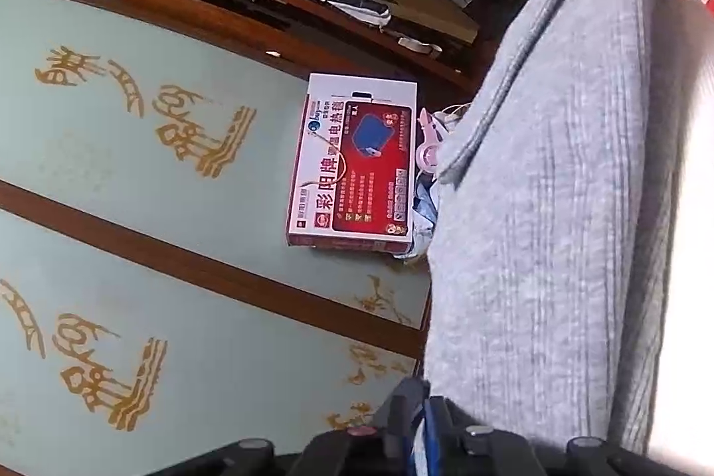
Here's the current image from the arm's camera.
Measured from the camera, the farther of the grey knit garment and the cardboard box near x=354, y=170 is the cardboard box.
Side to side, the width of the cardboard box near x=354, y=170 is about 33.0 cm.
